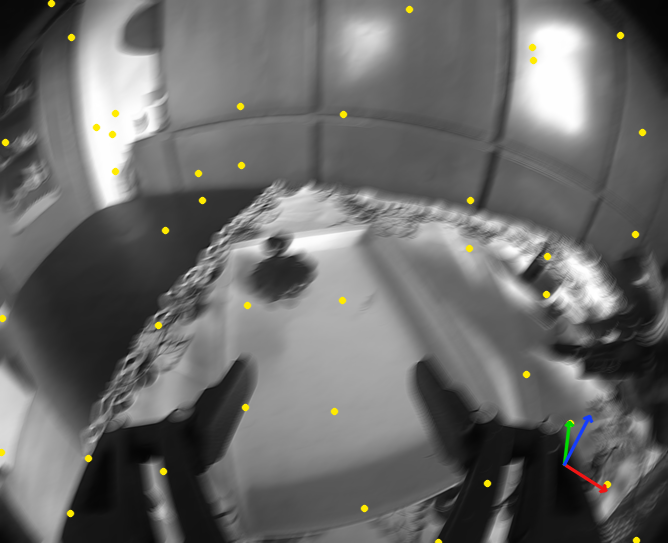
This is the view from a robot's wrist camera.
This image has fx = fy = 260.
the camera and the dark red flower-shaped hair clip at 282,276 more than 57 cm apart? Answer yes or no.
no

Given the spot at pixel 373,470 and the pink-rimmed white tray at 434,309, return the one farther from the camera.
the pink-rimmed white tray at 434,309

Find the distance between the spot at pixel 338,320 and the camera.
23.9 cm

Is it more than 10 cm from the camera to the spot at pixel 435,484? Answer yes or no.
yes

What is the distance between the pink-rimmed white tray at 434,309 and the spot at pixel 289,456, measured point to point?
16.9 cm

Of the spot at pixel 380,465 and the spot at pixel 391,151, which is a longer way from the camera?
the spot at pixel 391,151

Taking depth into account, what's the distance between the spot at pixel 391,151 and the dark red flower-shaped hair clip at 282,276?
38.1 cm

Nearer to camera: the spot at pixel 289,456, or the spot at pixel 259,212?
the spot at pixel 289,456

